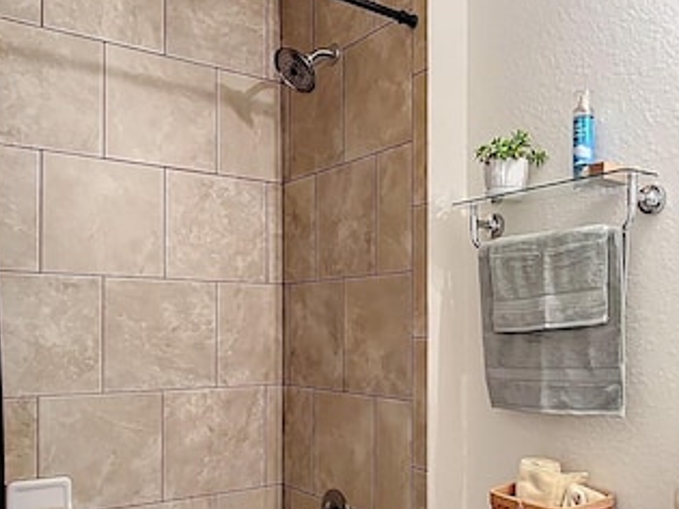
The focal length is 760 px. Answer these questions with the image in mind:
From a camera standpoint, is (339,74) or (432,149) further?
(339,74)

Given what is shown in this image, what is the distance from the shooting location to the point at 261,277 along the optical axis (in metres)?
2.45

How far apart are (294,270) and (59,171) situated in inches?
27.9

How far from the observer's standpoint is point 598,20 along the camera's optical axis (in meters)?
1.59

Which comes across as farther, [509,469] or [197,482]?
[197,482]

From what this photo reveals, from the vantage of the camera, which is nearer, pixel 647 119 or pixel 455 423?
pixel 647 119

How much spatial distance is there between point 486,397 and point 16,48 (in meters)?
1.51

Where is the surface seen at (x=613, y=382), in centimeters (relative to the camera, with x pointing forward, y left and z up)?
(143, -54, -25)

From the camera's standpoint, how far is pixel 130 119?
7.43ft

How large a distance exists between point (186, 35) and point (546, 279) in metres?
1.38

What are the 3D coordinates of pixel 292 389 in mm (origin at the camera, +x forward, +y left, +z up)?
(2405, 144, -429)

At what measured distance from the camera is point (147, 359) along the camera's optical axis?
2.24 metres

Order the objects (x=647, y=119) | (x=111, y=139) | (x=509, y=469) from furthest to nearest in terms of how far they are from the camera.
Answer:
1. (x=111, y=139)
2. (x=509, y=469)
3. (x=647, y=119)

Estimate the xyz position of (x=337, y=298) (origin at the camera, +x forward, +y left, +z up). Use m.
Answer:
(2.20, 0.00, -0.13)

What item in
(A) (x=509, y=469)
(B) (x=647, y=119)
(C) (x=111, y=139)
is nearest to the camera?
(B) (x=647, y=119)

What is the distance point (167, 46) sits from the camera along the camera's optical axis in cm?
234

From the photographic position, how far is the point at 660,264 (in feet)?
4.64

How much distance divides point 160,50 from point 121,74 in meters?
0.14

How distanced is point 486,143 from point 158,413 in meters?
1.20

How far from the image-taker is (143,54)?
2302 millimetres

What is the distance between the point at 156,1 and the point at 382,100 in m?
0.76

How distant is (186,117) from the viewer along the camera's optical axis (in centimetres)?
235

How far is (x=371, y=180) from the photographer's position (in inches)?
82.0
